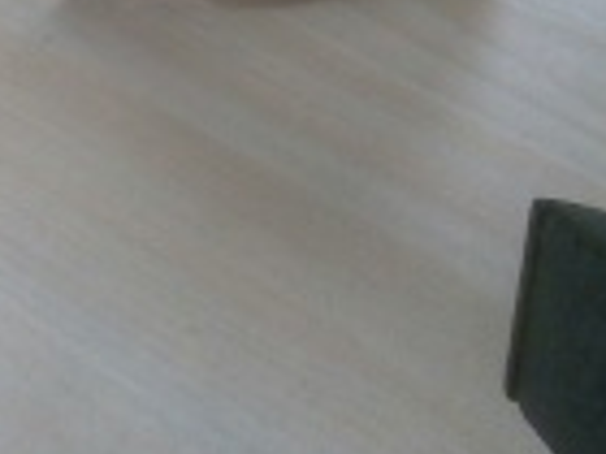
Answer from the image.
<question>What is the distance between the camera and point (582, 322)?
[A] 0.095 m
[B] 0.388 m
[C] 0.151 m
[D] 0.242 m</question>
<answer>[A] 0.095 m</answer>
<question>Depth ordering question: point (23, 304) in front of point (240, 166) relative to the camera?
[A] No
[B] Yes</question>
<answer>[B] Yes</answer>
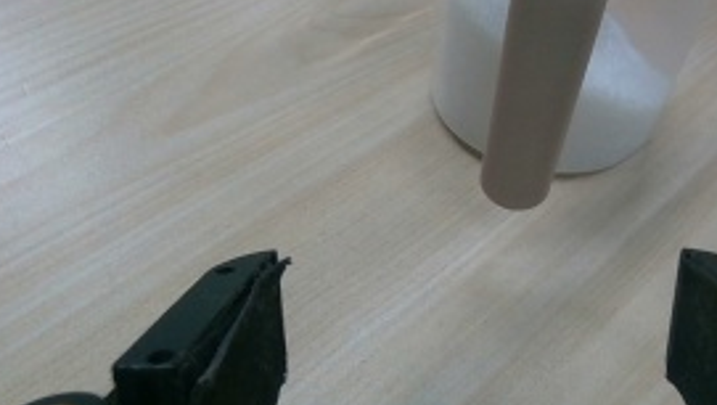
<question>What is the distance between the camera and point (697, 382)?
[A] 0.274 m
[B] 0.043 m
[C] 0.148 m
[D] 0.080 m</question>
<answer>[D] 0.080 m</answer>
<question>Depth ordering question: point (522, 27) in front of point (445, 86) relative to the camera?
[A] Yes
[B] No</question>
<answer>[A] Yes</answer>
